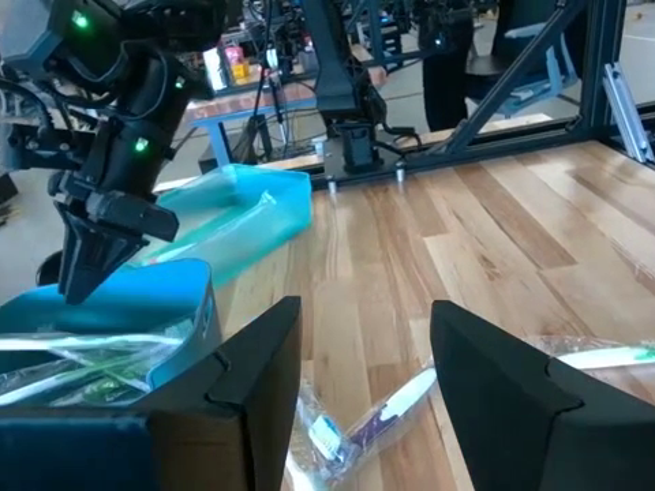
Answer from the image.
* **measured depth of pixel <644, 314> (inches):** 14.1
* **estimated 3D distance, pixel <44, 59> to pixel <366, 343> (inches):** 12.6
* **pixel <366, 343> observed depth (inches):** 15.3
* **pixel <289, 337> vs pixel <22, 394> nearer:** pixel <289, 337>
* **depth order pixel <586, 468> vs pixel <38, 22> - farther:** pixel <38, 22>
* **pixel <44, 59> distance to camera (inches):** 11.3
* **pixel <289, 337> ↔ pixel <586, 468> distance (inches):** 2.0
